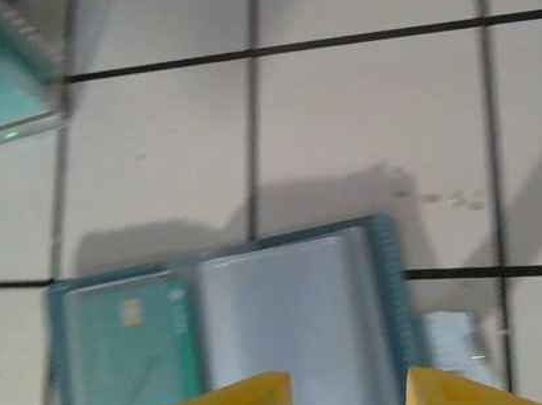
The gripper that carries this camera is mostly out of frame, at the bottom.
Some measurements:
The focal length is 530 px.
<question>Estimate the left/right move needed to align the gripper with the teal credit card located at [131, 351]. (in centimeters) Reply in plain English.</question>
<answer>The horizontal offset in the image from the tool tip to the teal credit card located at [131, 351] is 8.8 centimeters to the left.</answer>
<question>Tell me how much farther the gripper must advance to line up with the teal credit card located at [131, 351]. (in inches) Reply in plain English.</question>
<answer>Counting only the direction the gripper points, the teal credit card located at [131, 351] is ahead of the jaw tips by 3.9 inches.</answer>
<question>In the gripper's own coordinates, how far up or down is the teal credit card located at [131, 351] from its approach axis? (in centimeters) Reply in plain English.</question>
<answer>In the gripper's frame, the vertical correction needed to align with the teal credit card located at [131, 351] is 7.9 centimeters down.</answer>
